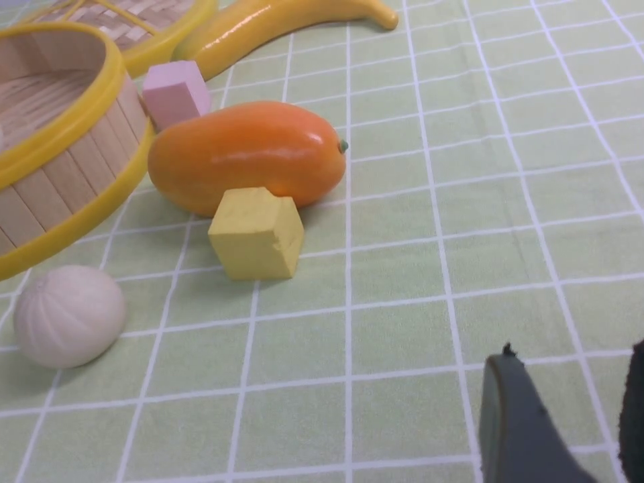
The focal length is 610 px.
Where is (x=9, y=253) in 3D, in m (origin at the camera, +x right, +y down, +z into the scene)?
(-0.182, 0.007, 0.359)

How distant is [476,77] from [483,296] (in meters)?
0.191

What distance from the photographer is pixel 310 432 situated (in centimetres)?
24.9

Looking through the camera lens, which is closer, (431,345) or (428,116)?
(431,345)

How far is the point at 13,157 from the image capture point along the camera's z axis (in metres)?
0.335

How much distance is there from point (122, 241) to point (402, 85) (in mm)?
214

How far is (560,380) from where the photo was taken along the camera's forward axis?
0.787 ft

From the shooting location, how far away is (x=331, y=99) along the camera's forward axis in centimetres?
43.3

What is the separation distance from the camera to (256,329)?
29.4 cm

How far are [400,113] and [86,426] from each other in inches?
10.32

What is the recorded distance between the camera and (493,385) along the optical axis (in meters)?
0.099

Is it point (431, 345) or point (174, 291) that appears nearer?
point (431, 345)

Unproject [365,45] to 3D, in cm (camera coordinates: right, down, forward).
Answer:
(3.4, -15.4, 48.0)

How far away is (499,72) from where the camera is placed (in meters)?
0.408

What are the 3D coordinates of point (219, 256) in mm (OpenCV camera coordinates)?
(-52, 8, 308)

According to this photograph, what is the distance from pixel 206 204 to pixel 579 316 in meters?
0.199

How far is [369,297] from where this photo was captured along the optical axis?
0.961 ft

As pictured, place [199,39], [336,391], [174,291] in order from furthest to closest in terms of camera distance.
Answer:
[199,39]
[174,291]
[336,391]

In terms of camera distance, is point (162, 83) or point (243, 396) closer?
point (243, 396)

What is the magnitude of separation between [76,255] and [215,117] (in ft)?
0.393

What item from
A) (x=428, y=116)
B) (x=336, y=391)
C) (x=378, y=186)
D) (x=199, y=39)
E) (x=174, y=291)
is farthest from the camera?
(x=199, y=39)

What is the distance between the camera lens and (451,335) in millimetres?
267

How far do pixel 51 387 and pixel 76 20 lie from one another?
0.394 m
